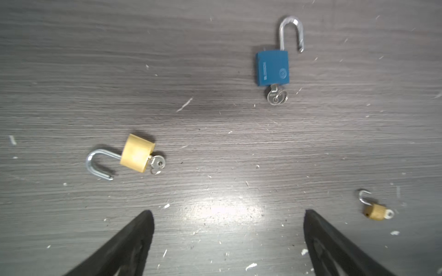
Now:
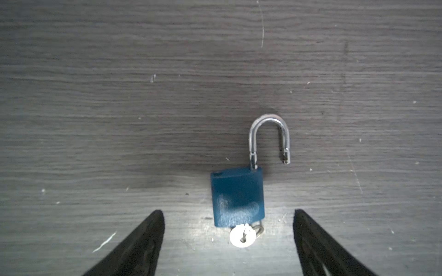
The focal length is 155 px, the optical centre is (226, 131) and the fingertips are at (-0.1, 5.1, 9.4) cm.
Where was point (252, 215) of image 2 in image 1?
[282, 78]
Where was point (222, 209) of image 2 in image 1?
[265, 71]
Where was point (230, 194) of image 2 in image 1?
[269, 62]
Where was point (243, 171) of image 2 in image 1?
[276, 50]
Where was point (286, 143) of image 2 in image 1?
[301, 36]
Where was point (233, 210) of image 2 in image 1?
[271, 73]
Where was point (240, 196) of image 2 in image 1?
[275, 64]
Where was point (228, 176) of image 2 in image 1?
[267, 51]
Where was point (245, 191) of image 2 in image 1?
[278, 61]
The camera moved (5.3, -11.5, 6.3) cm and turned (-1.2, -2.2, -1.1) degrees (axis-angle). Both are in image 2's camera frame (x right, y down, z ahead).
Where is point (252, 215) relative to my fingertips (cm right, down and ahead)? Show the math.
Same point in image 1: (282, 78)
Lens distortion: small
With the camera's turn undone = (282, 78) rotated by (1.2, 2.2, 1.1) degrees = (290, 75)
Shift in y = 75 − 215 = -140 px
Pixels from centre = 75 − 131 = -56 px
Depth = (focal length × move down − pixels from centre × move ahead) / shift = (155 × (-11.5) − (-56) × 6.3) / (-140) = (-1782.5 − (-352.8)) / (-140) = -1429.7 / (-140) = 10.2 cm
Right of the camera ≈ 1.7 cm
Down from the camera ≈ 5.2 cm
Offset = (right, down, depth) − fingertips = (1.7, 5.2, 10.2) − (-0.1, 5.1, 9.4) = (1.8, 0.1, 0.8) cm
Would the fingertips close on that exact spot? maybe
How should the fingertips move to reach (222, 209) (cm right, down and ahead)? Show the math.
Same point in image 1: (265, 71)
Lens distortion: small
With the camera's turn undone = (265, 71) rotated by (1.2, 2.2, 1.1) degrees = (273, 67)
Shift in y = 67 − 209 = -142 px
Pixels from centre = 67 − 131 = -64 px
Depth = (focal length × move down − pixels from centre × move ahead) / shift = (155 × (-11.5) − (-64) × 6.3) / (-142) = (-1782.5 − (-403.2)) / (-142) = -1379.3 / (-142) = 9.7 cm
Right of the camera ≈ -0.3 cm
Down from the camera ≈ 4.6 cm
Offset = (right, down, depth) − fingertips = (-0.3, 4.6, 9.7) − (-0.1, 5.1, 9.4) = (-0.2, -0.5, 0.3) cm
Would the fingertips close on that exact spot? maybe
